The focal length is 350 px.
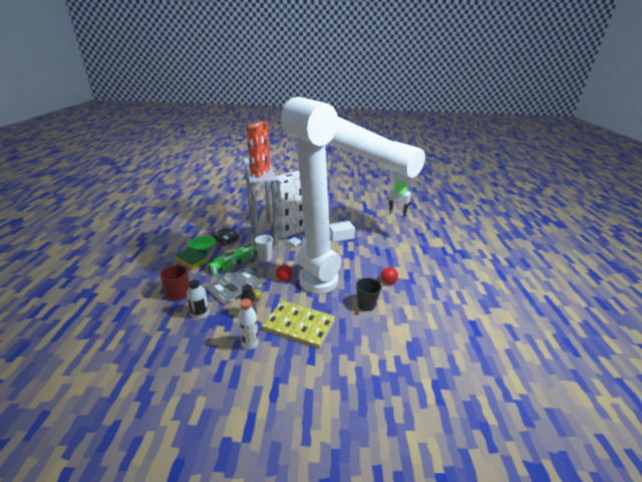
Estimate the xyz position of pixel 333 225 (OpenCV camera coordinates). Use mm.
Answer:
(56, -69, 1572)

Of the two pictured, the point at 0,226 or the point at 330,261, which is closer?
the point at 330,261

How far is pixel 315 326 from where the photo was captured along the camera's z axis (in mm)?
1088

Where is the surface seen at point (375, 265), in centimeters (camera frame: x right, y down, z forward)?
(21.7, 9.8, 140.6)

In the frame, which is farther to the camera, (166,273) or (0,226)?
(0,226)

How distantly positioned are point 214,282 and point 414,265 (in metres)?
0.773

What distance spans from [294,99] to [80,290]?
0.979 metres

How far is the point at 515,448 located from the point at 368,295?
52.6 centimetres

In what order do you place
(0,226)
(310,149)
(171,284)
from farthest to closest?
(0,226) → (171,284) → (310,149)

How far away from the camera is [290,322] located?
43.28 inches

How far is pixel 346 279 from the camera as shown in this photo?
4.339ft

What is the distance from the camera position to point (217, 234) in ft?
5.002

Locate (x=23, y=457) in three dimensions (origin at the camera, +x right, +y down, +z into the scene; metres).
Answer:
(-0.637, 0.463, 0.758)

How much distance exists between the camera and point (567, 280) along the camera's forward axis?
4.446 ft

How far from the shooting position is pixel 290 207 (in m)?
1.515

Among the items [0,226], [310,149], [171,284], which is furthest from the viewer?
[0,226]

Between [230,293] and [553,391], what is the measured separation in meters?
0.993

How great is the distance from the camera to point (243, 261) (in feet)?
4.591

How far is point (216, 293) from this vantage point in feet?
3.997

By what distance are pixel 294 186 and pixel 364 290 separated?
548 millimetres

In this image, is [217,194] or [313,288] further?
[217,194]

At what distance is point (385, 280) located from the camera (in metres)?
1.281

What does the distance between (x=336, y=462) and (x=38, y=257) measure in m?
1.366
